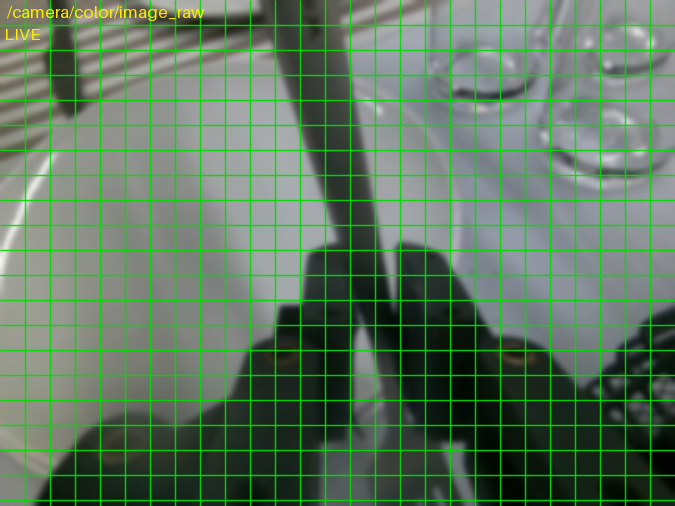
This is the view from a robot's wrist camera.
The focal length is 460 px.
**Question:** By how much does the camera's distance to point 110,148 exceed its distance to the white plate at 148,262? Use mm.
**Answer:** around 31 mm

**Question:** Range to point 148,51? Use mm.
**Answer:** around 297 mm

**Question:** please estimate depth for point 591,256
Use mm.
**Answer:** around 184 mm

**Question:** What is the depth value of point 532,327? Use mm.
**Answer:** around 170 mm

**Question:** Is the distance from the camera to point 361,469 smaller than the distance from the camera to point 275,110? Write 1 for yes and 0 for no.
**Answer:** 1

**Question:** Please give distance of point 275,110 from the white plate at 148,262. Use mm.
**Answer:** around 98 mm

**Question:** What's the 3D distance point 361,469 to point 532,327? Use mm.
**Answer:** around 80 mm

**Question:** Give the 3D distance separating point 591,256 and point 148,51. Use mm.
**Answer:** around 285 mm

